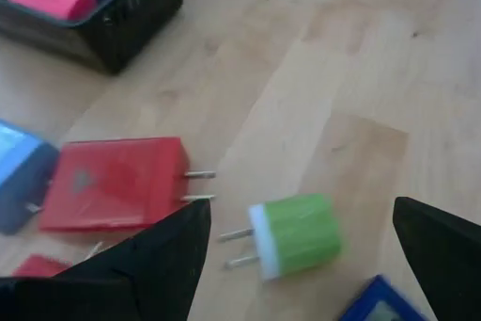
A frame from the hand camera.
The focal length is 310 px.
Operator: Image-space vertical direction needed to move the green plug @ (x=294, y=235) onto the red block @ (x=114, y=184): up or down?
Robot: up
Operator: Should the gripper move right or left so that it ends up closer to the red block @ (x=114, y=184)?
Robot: left
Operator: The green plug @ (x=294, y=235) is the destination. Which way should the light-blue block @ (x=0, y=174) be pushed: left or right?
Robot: right
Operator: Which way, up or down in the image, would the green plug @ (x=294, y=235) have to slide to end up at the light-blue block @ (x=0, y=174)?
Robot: up
